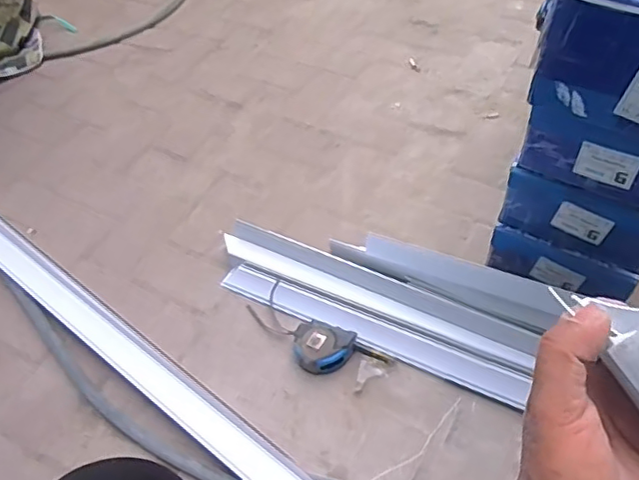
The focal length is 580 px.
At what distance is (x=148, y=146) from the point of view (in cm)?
133.7

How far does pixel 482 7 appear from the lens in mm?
1531

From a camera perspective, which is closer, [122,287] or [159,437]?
[159,437]

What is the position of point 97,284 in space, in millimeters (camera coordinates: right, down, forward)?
(-416, 83, 1081)

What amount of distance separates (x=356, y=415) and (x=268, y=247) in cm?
35.3

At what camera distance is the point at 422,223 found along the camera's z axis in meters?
1.09

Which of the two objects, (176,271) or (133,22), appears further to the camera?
(133,22)

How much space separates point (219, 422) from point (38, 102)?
106.1 centimetres

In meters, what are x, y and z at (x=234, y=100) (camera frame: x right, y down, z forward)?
(-0.216, -0.353, 1.464)

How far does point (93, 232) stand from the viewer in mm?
1184

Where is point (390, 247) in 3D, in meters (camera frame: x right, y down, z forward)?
(0.134, 0.014, 1.087)

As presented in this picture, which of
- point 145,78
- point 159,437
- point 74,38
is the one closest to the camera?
point 159,437

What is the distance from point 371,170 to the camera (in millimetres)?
1167

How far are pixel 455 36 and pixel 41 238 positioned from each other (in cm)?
109.6

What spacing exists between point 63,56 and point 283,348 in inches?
47.40

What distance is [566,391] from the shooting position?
28.9 centimetres

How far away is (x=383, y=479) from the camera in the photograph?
82.6 cm

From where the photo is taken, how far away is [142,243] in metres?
1.16

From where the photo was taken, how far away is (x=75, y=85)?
5.006ft

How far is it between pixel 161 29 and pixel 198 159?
0.61 metres

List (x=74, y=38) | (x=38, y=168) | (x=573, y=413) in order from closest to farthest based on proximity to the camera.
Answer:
(x=573, y=413) < (x=38, y=168) < (x=74, y=38)

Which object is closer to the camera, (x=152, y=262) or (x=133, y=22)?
(x=152, y=262)

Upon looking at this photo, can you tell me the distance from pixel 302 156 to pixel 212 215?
0.23 meters
